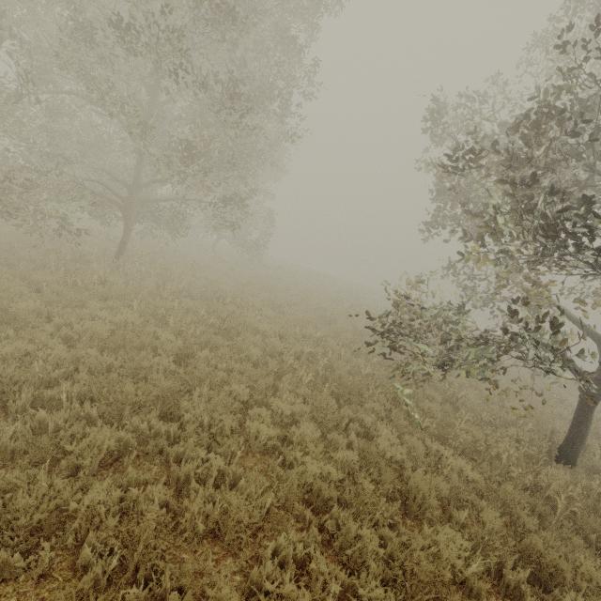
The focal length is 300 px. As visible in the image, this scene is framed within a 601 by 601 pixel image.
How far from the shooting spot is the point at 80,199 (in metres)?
9.78

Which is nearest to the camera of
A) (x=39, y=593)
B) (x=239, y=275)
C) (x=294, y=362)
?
(x=39, y=593)

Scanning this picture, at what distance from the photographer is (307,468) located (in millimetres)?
4691

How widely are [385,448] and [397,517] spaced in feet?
4.31

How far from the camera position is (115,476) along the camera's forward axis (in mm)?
3781

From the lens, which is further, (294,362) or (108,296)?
(108,296)

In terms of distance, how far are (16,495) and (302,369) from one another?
18.3 ft

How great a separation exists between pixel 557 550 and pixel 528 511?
109 cm

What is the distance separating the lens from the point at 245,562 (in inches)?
135

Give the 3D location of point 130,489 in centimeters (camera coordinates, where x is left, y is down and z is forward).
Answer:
(203, 227, 361)

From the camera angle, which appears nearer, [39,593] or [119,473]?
[39,593]

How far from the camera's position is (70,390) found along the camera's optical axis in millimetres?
4781

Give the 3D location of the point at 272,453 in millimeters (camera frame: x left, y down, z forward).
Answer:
(496, 2733, 5383)

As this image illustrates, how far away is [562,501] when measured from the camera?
18.5 ft

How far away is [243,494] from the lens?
12.7ft

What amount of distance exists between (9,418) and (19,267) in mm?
7253

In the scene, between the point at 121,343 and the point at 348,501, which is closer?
the point at 348,501

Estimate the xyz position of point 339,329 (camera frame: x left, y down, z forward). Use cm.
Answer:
(-175, 129, 1352)

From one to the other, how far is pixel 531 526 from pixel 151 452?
630 cm

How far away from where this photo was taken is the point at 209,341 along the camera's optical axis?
27.7 feet

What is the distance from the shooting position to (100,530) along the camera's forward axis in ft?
11.0

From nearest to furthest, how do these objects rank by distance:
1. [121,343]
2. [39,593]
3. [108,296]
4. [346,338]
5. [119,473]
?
[39,593] → [119,473] → [121,343] → [108,296] → [346,338]

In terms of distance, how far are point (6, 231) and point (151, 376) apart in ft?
39.5
